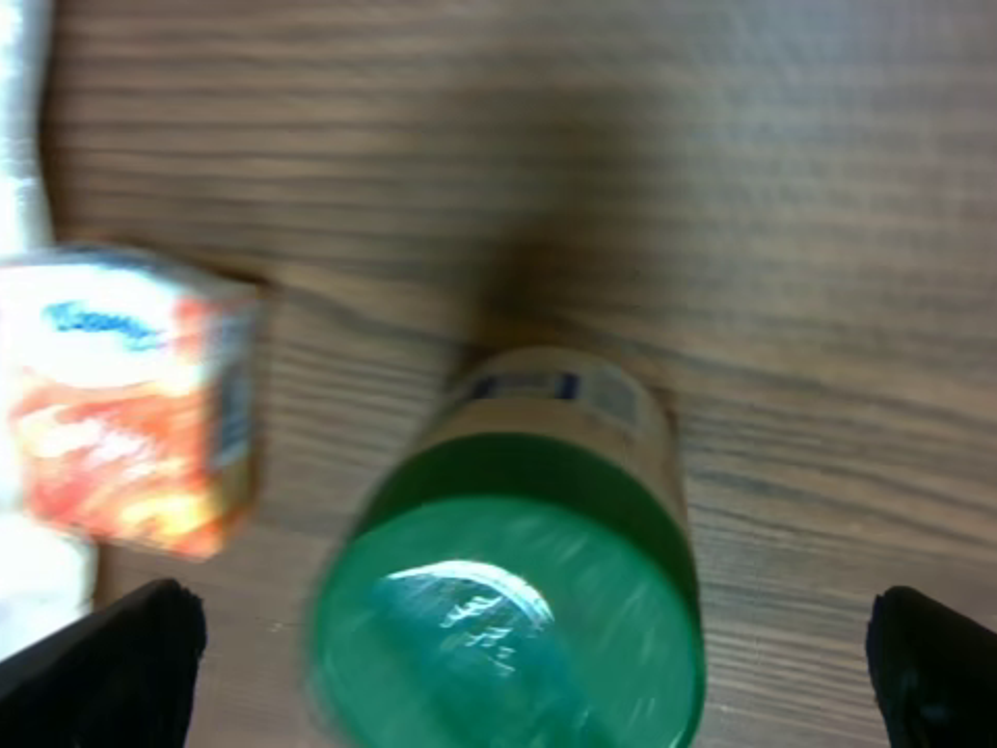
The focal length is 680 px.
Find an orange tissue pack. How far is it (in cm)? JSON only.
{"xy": [123, 325], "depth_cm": 15.4}
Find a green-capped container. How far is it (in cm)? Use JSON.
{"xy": [505, 630], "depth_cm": 9.9}
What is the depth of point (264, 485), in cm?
19.9
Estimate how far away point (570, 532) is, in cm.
9.7
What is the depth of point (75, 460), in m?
0.168
